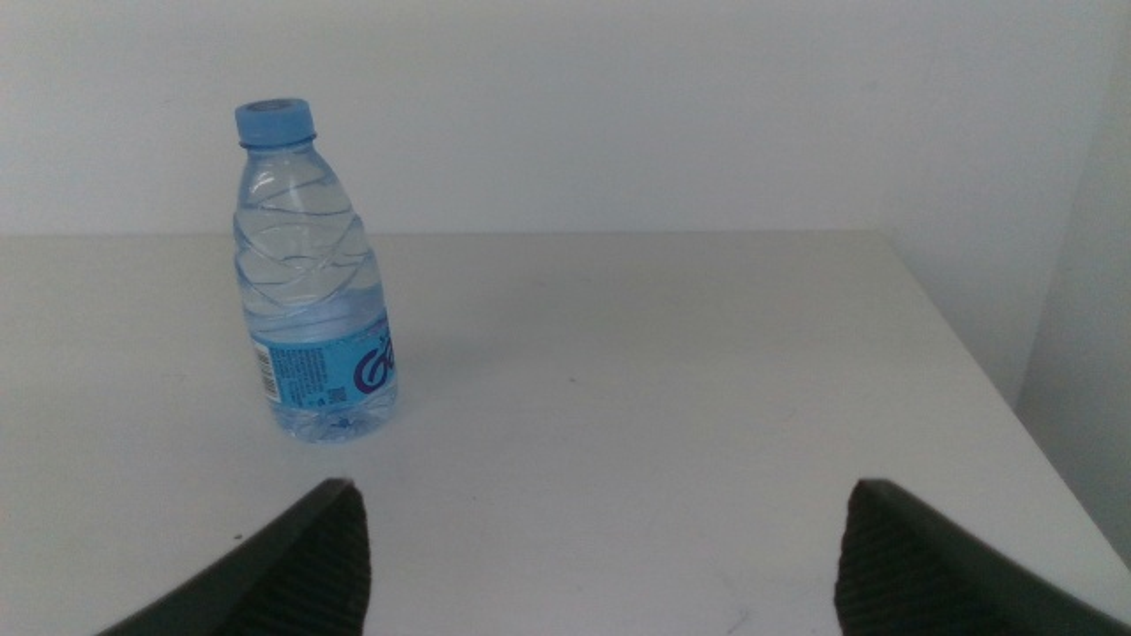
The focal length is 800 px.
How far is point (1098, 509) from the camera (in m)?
0.580
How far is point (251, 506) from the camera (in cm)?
36.6
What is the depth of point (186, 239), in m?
0.647
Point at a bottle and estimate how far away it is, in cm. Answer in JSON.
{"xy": [315, 274], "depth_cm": 36.4}
